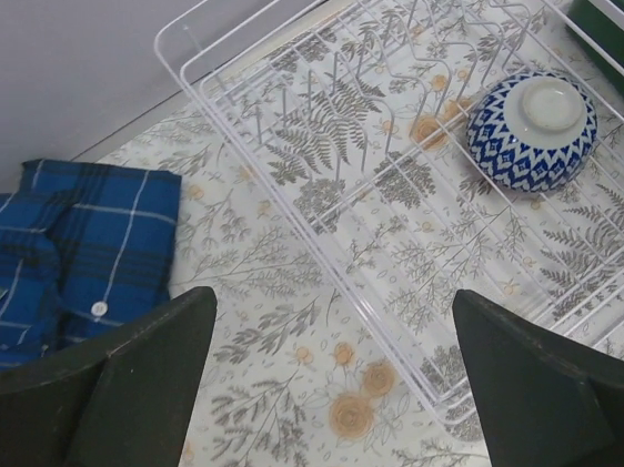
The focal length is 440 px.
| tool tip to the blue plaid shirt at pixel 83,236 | 36.5 cm |
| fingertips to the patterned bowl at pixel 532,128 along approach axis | 22.8 cm |
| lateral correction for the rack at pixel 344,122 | 0.7 cm to the right |
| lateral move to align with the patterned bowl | 16.3 cm to the right |
